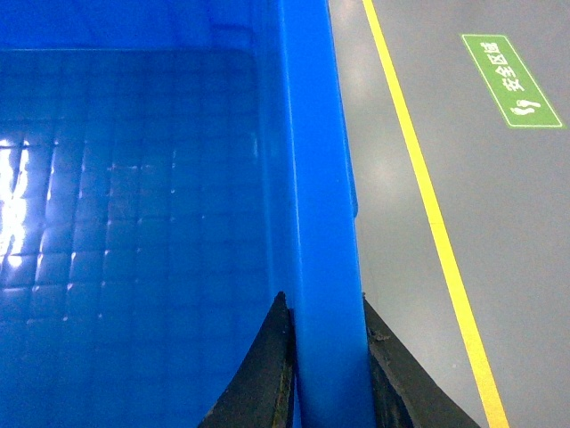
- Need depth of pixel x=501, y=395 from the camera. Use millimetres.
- around 1084 mm
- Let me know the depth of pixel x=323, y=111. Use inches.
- around 3.7 in
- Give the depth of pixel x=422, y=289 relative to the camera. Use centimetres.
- around 116.1 cm
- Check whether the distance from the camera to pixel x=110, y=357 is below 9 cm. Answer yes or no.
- no
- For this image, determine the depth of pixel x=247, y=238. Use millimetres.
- around 245 mm
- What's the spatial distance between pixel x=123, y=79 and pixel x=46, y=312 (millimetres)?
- around 178 mm
